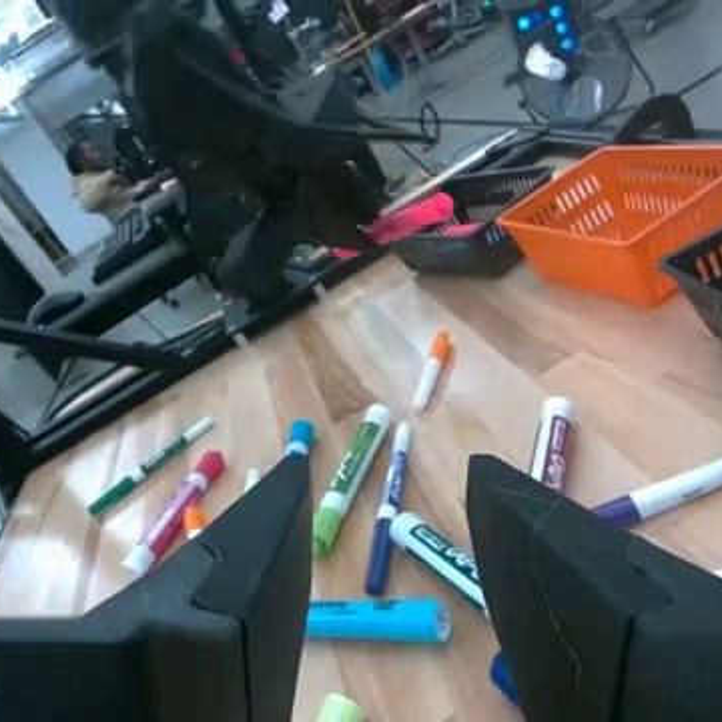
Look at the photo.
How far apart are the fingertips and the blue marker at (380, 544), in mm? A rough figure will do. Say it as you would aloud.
Two hundred fifty-one millimetres
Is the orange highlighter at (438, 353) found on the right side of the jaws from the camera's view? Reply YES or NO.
YES
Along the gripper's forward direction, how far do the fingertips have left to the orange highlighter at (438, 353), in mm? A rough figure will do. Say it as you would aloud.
Three hundred sixty-two millimetres
